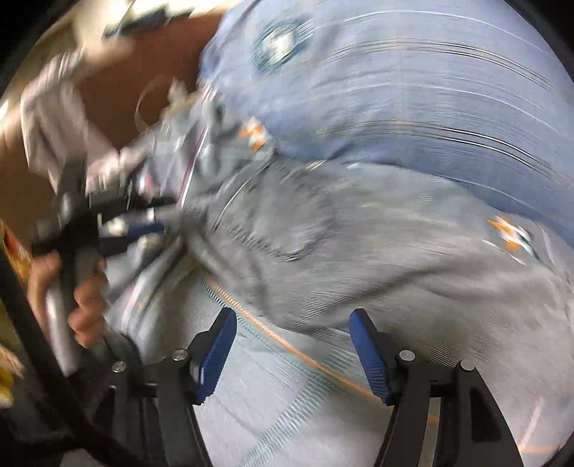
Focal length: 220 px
Query: Check whether the distance from the camera to the pants @ (323, 244) is below 10 cm. True or false?
Result: false
Query: Check whether the distance from the camera to the blue pillow @ (395, 90) is below 10 cm. True or false?
Result: false
Query: Check whether the distance from the camera to the point at (404, 283) is below 37 cm. True or false?
Result: true
Query: Check whether the distance from the camera to the point at (424, 196) is below 10 cm. True or false?
Result: false
Query: Check whether the distance from the camera to the point at (337, 426) is below 8 cm. True or false?
Result: false
